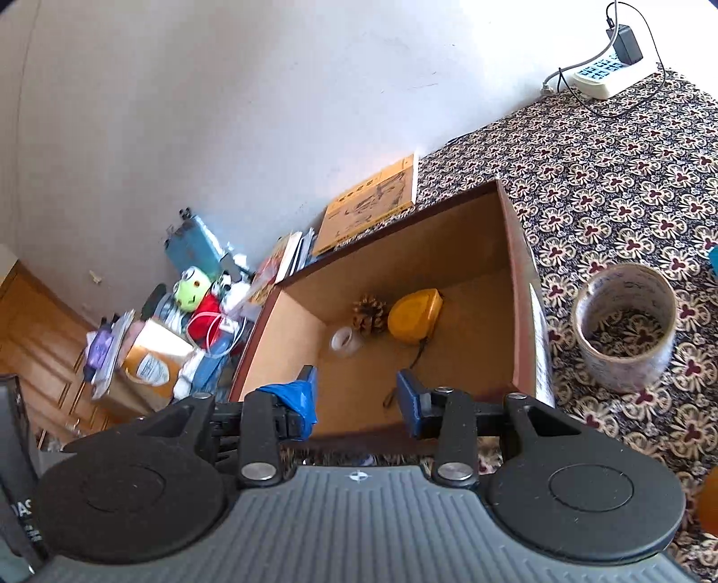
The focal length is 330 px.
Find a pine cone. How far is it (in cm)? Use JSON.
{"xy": [370, 312], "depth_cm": 39.5}
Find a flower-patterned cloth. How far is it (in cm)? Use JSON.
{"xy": [599, 193], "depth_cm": 29.3}
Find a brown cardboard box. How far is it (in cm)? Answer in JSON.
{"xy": [465, 245], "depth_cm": 32.9}
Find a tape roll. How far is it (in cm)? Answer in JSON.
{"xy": [627, 286], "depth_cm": 19.6}
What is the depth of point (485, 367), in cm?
28.4
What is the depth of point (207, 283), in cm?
86.2
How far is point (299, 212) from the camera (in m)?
0.82
